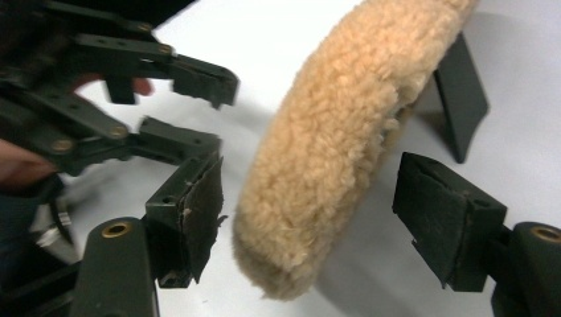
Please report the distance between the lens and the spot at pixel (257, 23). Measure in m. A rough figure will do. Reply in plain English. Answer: The spot at pixel (257, 23) appears at a camera distance of 0.35 meters.
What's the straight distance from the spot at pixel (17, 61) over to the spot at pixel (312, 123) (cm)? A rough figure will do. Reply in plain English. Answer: The actual distance between the spot at pixel (17, 61) and the spot at pixel (312, 123) is close to 15 centimeters.
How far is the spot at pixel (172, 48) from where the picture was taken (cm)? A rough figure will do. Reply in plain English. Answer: From the lens, the spot at pixel (172, 48) is about 17 centimeters away.
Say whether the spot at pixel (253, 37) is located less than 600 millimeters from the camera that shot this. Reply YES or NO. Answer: YES
